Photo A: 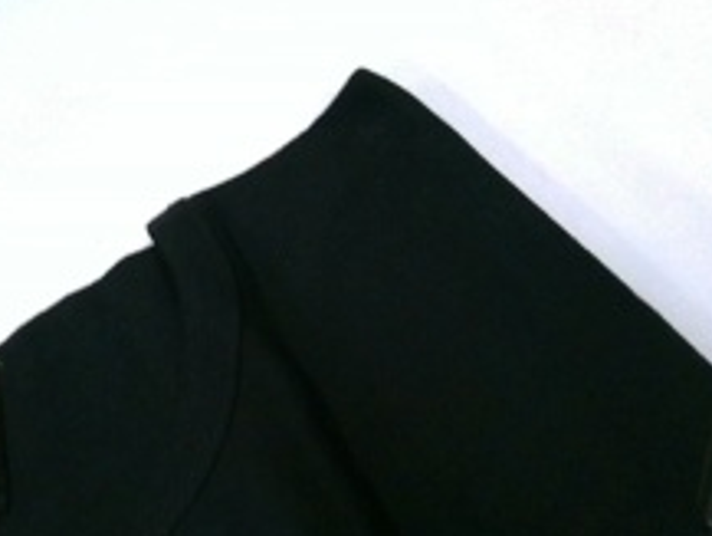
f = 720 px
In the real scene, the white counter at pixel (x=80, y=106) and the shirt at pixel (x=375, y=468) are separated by 20 centimeters, point to point.
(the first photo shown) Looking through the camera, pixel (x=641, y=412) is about 19 centimeters away.
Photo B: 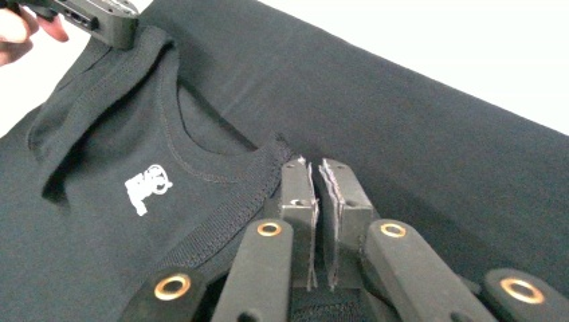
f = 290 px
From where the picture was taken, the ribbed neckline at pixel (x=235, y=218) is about 13 centimeters away.
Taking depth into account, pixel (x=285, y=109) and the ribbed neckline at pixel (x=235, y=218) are 7 centimeters apart.
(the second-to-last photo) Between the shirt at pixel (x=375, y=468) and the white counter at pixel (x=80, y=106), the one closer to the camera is the shirt.
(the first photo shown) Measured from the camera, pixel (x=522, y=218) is 23 centimeters away.
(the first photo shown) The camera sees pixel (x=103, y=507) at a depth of 19 centimeters.
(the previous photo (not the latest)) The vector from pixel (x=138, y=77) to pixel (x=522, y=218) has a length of 17 centimeters.
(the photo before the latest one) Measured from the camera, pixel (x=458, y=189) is 24 centimeters away.
